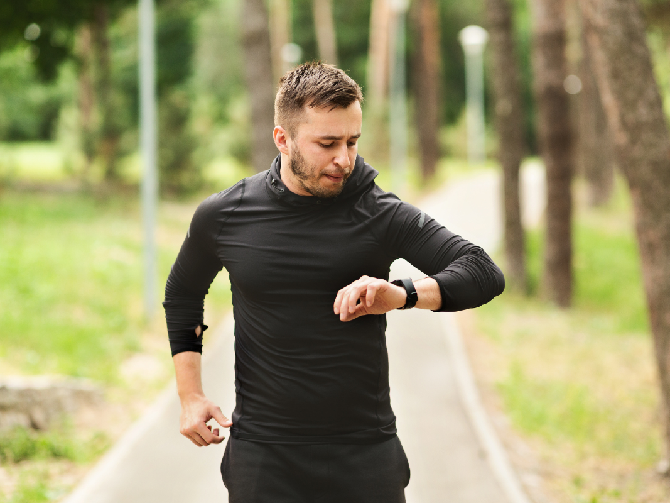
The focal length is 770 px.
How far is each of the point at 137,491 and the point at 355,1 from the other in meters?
45.5

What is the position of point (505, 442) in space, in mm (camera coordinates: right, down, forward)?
(1711, 1916, 7754)

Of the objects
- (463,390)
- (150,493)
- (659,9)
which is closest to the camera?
(150,493)

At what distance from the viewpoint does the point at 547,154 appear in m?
14.0

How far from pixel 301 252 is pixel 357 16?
4851cm

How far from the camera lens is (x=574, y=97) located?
136 feet

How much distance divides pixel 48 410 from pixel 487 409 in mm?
4718

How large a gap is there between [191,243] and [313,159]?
618 mm

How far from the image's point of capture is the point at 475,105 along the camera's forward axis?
38.4m

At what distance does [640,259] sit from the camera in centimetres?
671

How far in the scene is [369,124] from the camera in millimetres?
34209

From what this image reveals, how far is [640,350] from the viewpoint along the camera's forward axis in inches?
459

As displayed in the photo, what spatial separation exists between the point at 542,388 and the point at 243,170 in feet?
76.8

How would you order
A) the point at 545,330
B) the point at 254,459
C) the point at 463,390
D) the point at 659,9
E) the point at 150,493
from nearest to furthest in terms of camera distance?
the point at 254,459
the point at 150,493
the point at 463,390
the point at 545,330
the point at 659,9

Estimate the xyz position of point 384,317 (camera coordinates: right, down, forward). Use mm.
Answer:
(181, 241, 2811)

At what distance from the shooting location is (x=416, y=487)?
21.5 ft

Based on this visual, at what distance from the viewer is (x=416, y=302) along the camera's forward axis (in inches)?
93.9

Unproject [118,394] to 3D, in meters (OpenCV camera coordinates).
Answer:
(-2.36, 1.55, 8.42)

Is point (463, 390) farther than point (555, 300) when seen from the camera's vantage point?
No

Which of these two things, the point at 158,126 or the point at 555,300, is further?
the point at 158,126

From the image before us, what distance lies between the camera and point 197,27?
92.8 ft

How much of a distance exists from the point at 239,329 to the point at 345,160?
0.76m
